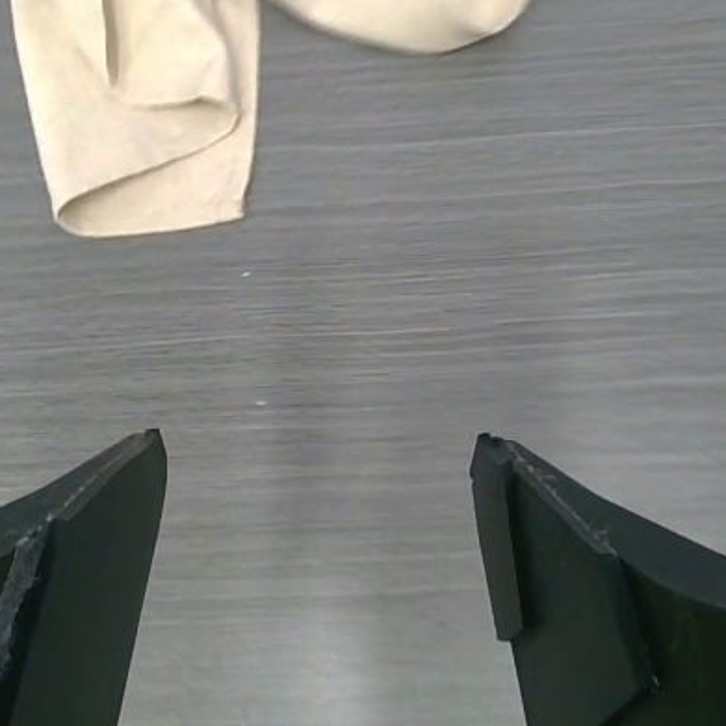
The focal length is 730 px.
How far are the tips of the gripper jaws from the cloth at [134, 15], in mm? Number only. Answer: 308
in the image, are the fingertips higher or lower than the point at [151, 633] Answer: higher
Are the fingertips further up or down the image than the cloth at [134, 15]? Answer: down
